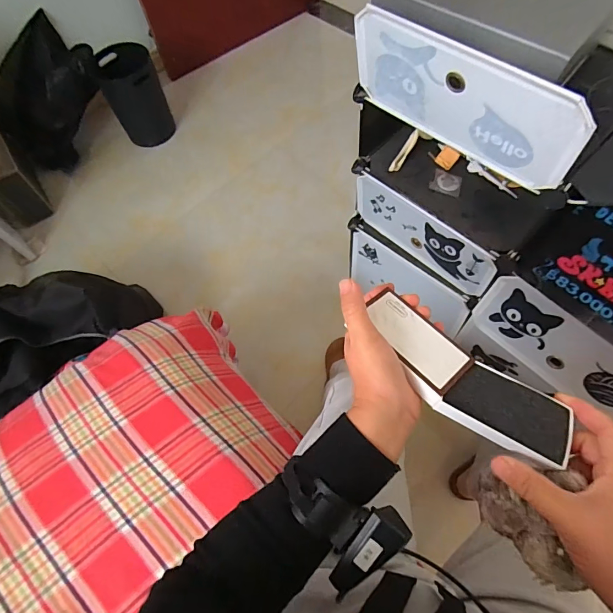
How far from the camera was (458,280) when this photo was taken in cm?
87.2

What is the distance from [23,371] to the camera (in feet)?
3.111

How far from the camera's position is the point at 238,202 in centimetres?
153.6

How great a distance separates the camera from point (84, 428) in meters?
0.623

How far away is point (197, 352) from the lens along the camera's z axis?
2.412ft

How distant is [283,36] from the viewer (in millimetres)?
1922

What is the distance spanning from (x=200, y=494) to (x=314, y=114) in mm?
1745

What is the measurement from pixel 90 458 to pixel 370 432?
488 mm

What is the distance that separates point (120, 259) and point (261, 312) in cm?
69.6

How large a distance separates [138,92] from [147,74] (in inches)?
3.57

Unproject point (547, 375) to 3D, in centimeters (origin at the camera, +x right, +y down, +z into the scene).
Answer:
(48.0, 13.7, 78.9)

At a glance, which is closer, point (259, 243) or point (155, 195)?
point (259, 243)

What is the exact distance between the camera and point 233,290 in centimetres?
136.1

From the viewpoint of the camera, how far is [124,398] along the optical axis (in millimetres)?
643

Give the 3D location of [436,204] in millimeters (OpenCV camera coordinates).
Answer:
(260, -204, 793)

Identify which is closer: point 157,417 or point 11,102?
point 157,417

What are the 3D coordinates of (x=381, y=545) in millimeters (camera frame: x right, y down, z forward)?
(58, 183, 304)

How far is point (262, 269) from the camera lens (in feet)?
4.630

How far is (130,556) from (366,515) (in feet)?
1.290

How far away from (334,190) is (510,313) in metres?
0.854

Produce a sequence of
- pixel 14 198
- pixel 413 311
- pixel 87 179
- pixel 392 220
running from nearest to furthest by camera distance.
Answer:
pixel 413 311 < pixel 392 220 < pixel 14 198 < pixel 87 179

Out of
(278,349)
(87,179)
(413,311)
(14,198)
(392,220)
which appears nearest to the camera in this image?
(413,311)
